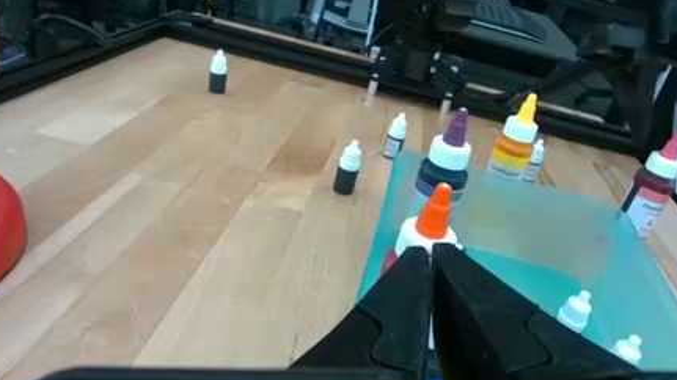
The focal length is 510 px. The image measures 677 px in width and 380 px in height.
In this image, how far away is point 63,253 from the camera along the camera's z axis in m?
0.331

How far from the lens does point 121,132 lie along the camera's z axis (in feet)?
1.591

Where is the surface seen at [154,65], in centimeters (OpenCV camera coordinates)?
(-23.3, -16.0, 66.8)

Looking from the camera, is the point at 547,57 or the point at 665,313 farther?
the point at 547,57

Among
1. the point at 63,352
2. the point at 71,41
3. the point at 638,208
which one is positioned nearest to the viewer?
the point at 63,352

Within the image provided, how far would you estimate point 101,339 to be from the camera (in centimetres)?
27.8

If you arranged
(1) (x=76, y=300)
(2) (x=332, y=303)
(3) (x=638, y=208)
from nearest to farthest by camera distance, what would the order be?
(1) (x=76, y=300), (2) (x=332, y=303), (3) (x=638, y=208)

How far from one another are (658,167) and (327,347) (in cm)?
46.4

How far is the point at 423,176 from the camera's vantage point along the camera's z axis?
36.0 centimetres

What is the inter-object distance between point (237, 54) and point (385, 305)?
75.4 cm

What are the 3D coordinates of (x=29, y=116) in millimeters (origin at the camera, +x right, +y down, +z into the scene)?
(-275, -66, 477)

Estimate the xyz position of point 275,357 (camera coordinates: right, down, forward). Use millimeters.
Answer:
(-34, 93, 289)

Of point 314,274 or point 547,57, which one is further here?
point 547,57

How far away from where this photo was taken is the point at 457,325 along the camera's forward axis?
0.258 ft

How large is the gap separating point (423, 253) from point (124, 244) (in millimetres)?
297

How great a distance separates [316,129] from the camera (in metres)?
0.587

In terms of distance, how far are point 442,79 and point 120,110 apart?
440mm

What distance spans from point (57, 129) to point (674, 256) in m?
0.598

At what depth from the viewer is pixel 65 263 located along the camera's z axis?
32.3 cm

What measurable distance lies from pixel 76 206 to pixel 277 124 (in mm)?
245

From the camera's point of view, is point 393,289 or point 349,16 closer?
point 393,289

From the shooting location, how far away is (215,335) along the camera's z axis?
29.5cm

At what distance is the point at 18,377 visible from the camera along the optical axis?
25.1cm
